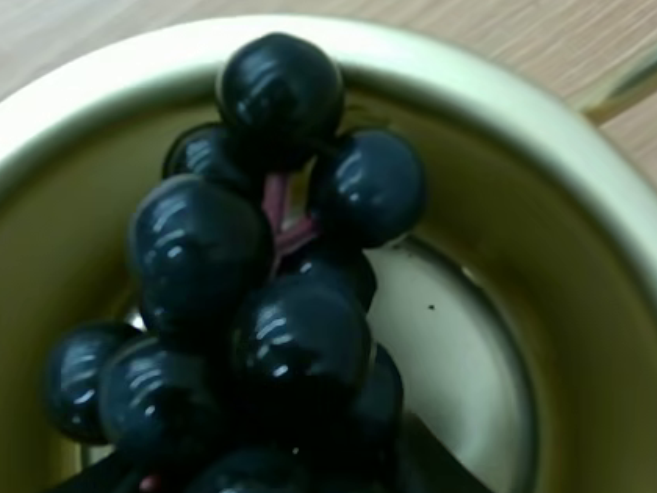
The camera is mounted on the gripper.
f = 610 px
[request] camera to the grapes @ (260, 359) distance pls
(in cm) Roughly is fine. Number only.
[reply] 8
[request] Out of the surface at (418, 439) and the surface at (454, 424), which one is the farther away?
[reply] surface at (454, 424)
[request] How far off is the grapes @ (260, 359) from the surface at (628, 204) (cm)? Roughly is fine. Number only.
[reply] 6
[request] please estimate depth for the surface at (21, 49)
(in cm) Roughly is fine. Number only.
[reply] 19
[request] What's the z-distance of the surface at (449, 71) from the camera (cm)? Roughly is fine. Number only.
[reply] 10
[request] Depth to the surface at (637, 302), please. (in cm) Roughly is fine. Number only.
[reply] 10
[request] How far is the surface at (310, 301) from me, looking through this camera (cm)? Roughly is fine. Number only.
[reply] 9
